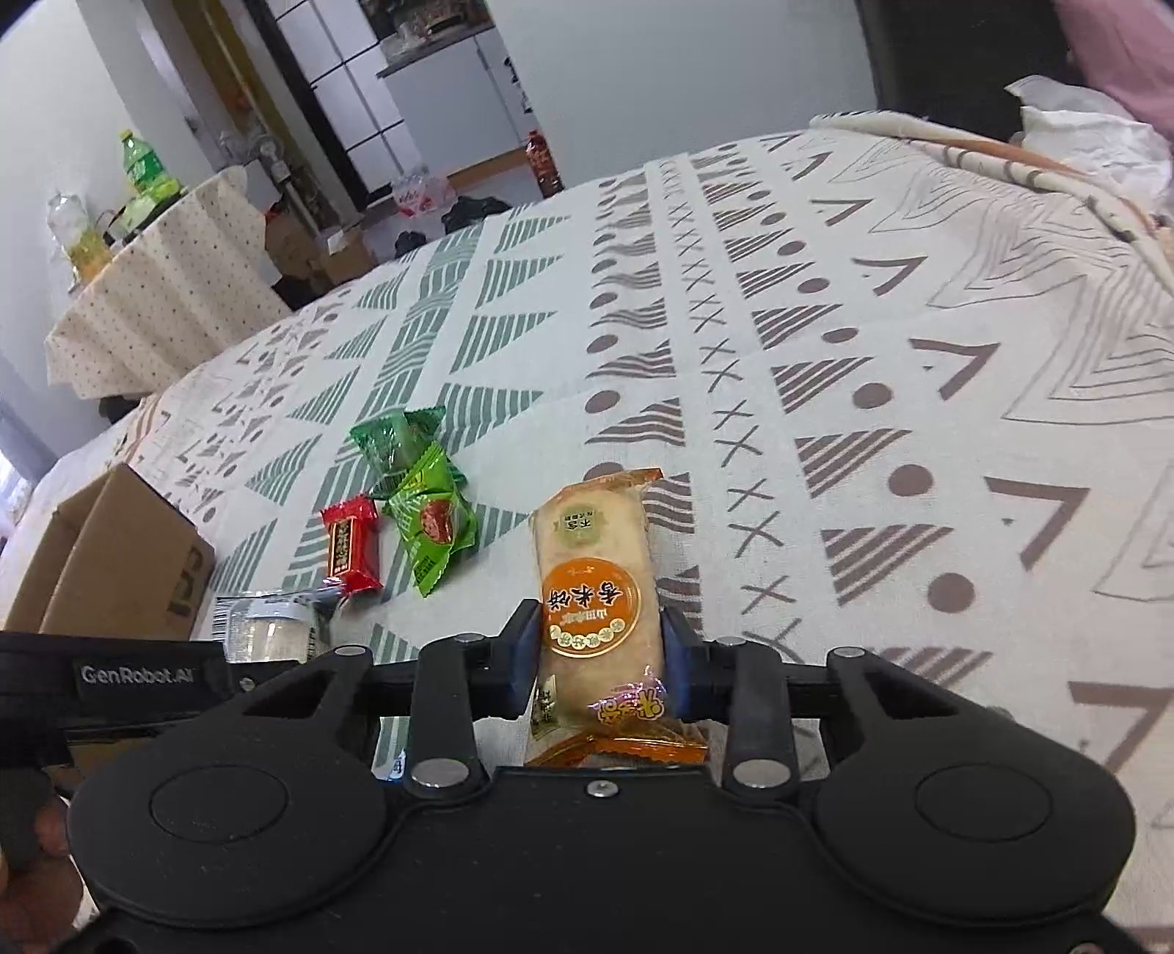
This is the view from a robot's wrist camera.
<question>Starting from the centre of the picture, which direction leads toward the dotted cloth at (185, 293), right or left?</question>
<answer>left</answer>
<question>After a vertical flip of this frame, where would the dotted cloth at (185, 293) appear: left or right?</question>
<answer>left</answer>
